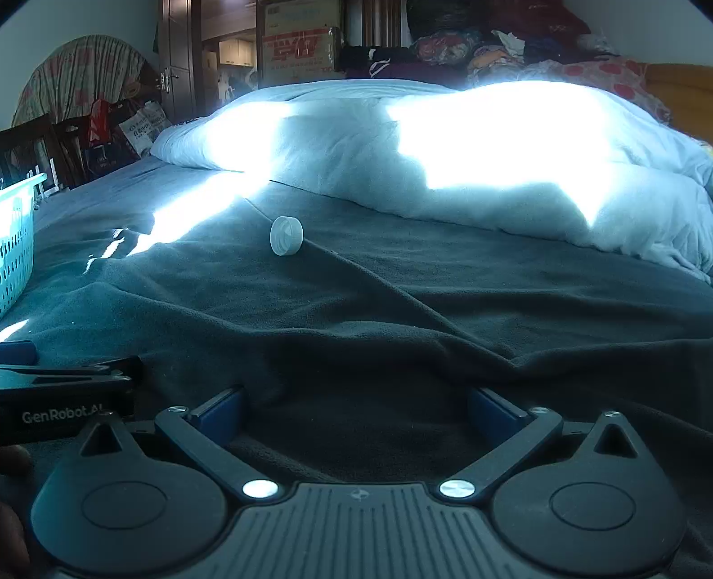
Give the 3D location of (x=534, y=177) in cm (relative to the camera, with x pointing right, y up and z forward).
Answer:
(18.6, 12.1, 30.3)

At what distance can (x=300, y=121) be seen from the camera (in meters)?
0.471

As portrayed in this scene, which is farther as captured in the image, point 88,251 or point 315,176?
point 315,176

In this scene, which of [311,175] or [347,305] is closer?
[347,305]

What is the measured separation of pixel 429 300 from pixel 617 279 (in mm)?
191

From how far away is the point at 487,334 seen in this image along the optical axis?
177mm

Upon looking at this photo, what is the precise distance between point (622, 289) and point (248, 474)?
0.296 metres

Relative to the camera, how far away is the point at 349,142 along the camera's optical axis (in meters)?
0.413

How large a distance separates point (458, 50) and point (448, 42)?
0.063 metres

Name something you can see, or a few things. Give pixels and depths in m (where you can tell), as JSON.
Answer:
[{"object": "chair", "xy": [69, 148]}, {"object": "white duvet", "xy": [447, 169], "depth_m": 0.347}]

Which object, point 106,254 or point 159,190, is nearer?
point 106,254

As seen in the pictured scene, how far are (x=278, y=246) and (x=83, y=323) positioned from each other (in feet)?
0.558

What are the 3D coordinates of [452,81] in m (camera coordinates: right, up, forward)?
(0.458, 1.023, 1.348)

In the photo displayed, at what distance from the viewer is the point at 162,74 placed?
5.310 ft

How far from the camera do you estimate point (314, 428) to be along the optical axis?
130 mm

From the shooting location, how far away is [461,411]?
13.5cm

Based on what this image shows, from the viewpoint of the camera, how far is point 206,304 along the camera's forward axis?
214 mm

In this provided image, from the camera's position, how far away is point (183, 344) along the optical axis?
0.169m
